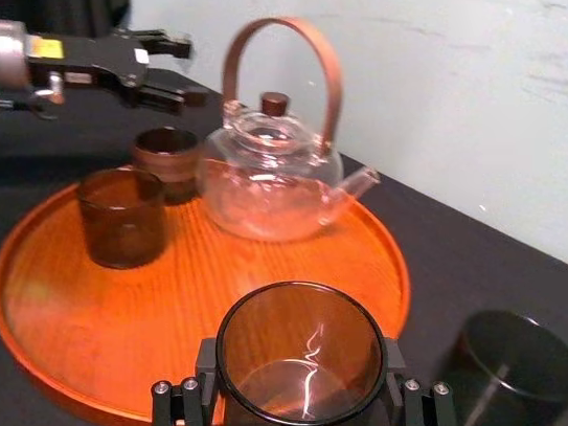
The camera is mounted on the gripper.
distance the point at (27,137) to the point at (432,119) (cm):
51.1
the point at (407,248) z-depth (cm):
40.8
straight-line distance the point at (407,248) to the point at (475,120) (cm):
17.0
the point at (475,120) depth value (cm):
45.6
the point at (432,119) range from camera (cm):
49.2
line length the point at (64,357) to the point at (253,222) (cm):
17.8
